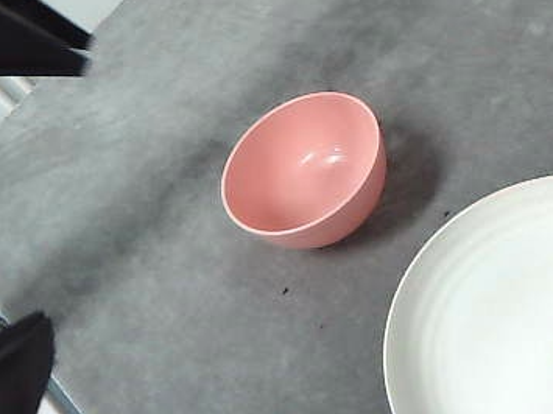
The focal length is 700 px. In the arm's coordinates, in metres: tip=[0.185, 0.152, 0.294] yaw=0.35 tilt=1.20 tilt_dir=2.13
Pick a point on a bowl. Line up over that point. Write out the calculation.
Bowl: pixel (302, 178)
Spot straight below the gripper: below the image
Error right in the image ≈ -0.134 m
Error up in the image ≈ 0.302 m
Image right, in the arm's axes = (cos(yaw), sin(yaw)) = (cos(0.35), sin(0.35)) = (0.939, 0.343)
Image up, in the arm's axes = (-sin(yaw), cos(yaw)) = (-0.343, 0.939)
Move = error right · image right + error up · image up = -0.134 · (0.939, 0.343) + 0.302 · (-0.343, 0.939) = (-0.229, 0.238) m
New position = tip + move = (0.185, 0.152) + (-0.229, 0.238) = (-0.044, 0.390) m
Length of the move = √((-0.229)² + 0.238²) = 0.330 m
Lined up before the move (within 0.02 m)? 0.330 ≥ 0.02, so no
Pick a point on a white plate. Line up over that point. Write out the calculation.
White plate: pixel (482, 396)
Spot straight below the gripper: below the image
Error right in the image ≈ -0.031 m
Error up in the image ≈ 0.110 m
Image right, in the arm's axes = (cos(yaw), sin(yaw)) = (cos(0.35), sin(0.35)) = (0.939, 0.343)
Image up, in the arm's axes = (-sin(yaw), cos(yaw)) = (-0.343, 0.939)
Move = error right · image right + error up · image up = -0.031 · (0.939, 0.343) + 0.110 · (-0.343, 0.939) = (-0.067, 0.093) m
New position = tip + move = (0.185, 0.152) + (-0.067, 0.093) = (0.118, 0.245) m
Length of the move = √((-0.067)² + 0.093²) = 0.115 m
Lined up before the move (within 0.02 m)? 0.115 ≥ 0.02, so no
